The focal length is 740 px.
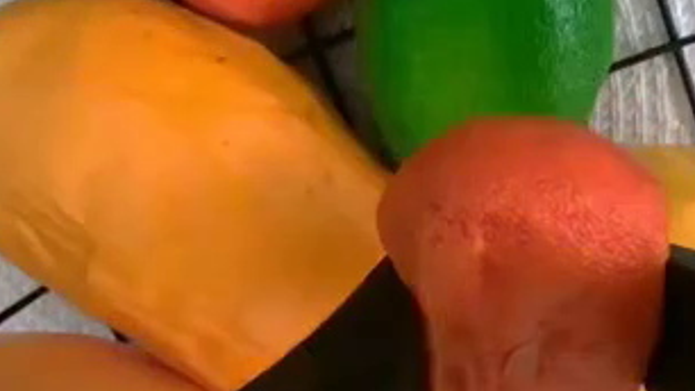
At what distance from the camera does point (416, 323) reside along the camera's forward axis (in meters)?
0.082

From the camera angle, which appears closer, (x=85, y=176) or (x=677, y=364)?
(x=677, y=364)

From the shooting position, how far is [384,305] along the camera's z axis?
0.083 metres

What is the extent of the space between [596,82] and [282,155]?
56mm

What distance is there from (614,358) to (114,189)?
83 millimetres

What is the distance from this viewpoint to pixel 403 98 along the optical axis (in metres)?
0.128

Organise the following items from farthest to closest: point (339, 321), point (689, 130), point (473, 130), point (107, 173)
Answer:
point (689, 130) > point (107, 173) > point (473, 130) > point (339, 321)

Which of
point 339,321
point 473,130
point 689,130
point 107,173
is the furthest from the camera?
point 689,130

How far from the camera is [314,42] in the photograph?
0.548 feet

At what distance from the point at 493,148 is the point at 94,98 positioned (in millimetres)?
70

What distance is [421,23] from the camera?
121mm

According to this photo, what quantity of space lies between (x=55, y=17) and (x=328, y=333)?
3.45 inches

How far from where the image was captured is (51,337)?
0.434ft

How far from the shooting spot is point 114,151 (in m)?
0.127

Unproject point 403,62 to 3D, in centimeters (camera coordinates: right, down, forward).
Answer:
(1.0, -2.3, 12.5)

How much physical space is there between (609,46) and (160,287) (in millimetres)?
87

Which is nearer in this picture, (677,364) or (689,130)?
(677,364)

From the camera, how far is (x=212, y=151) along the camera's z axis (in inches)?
4.97

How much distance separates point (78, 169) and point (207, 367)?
0.039 meters

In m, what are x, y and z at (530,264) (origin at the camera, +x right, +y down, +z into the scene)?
(0.022, 0.008, 0.085)

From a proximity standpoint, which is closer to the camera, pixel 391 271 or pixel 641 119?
pixel 391 271

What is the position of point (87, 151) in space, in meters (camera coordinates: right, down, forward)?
(-0.042, -0.007, 0.127)

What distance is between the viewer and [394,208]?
10.2 centimetres
